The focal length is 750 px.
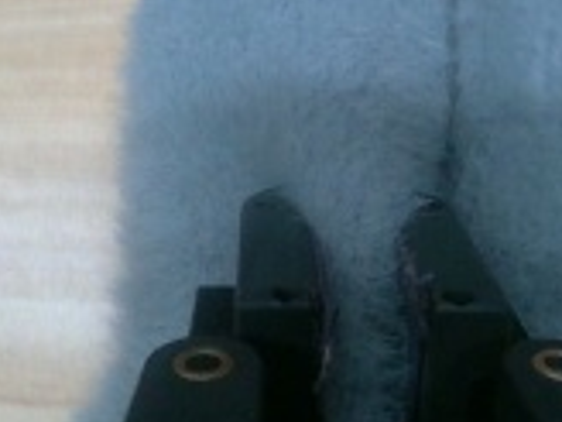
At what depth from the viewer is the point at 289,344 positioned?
3.17 inches

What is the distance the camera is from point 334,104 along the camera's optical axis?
13.5cm

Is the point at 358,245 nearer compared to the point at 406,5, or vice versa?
the point at 358,245

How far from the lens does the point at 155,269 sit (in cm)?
12.5

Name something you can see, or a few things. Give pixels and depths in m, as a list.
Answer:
- gray mitten (399, 25): 0.149 m

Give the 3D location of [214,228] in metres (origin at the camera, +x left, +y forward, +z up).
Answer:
(0.011, 0.127, -0.003)

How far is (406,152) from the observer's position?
4.98 inches

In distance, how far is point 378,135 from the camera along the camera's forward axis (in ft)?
0.422

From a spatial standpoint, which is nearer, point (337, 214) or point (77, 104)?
point (337, 214)

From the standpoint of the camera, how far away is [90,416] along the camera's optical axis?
0.118 metres

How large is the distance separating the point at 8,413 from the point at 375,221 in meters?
0.072

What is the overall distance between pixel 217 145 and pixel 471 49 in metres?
0.052

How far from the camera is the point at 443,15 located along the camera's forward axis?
15.1 centimetres

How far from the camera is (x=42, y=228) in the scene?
0.146 meters

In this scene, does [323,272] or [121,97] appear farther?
[121,97]

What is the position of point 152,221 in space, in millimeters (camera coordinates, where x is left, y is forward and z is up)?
(23, 133, -2)

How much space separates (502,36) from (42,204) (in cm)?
9.6

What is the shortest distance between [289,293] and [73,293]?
0.224 feet
